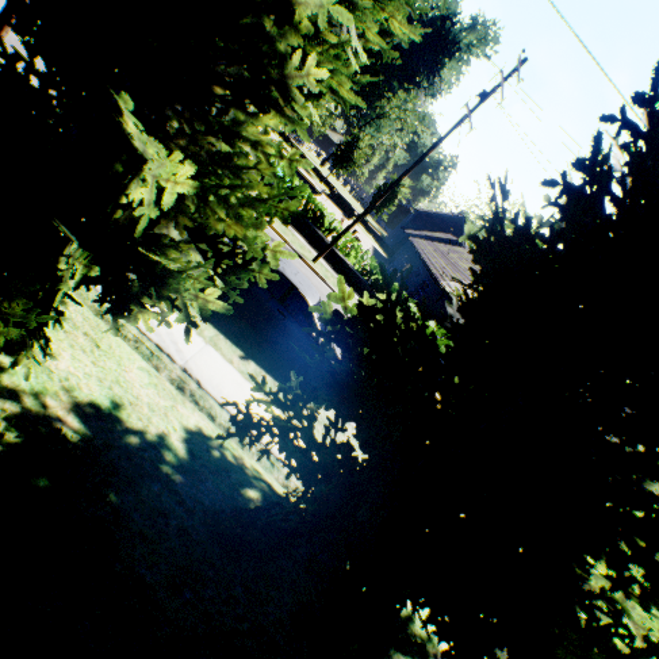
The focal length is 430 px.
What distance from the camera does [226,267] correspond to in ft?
17.1

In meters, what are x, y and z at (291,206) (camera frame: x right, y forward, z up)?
(-0.34, 3.89, 1.13)

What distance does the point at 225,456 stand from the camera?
640 centimetres

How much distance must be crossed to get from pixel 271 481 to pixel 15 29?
243 inches

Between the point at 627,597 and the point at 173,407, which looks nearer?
the point at 627,597

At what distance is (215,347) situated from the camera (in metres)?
8.59

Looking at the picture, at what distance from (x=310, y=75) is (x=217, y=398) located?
552 centimetres

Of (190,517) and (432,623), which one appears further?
(432,623)

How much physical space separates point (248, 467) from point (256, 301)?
13.0ft

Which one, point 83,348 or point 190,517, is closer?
point 190,517

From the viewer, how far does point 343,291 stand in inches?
237

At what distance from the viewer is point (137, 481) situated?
4904mm

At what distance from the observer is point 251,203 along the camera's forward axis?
12.8 feet

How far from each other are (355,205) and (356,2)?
70027mm

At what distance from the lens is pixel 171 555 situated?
4415 millimetres

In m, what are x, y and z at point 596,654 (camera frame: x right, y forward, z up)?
(2.00, 3.29, -2.42)

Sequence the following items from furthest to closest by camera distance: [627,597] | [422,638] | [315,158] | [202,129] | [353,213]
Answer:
[315,158] → [353,213] → [422,638] → [202,129] → [627,597]

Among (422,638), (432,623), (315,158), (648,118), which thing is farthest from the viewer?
(315,158)

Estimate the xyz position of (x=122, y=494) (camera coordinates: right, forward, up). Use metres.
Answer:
(-2.05, 4.60, -1.62)

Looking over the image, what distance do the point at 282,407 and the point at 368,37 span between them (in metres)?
4.62

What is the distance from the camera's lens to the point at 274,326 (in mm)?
9763

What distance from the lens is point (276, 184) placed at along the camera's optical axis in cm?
533

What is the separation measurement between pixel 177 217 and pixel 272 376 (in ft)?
18.9
